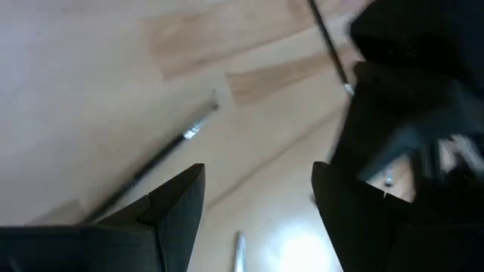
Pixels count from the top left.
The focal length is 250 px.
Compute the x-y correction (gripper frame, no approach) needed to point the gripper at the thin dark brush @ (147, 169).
left: 7.4 cm, down: 2.5 cm
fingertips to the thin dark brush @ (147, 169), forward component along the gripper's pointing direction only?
5.2 cm
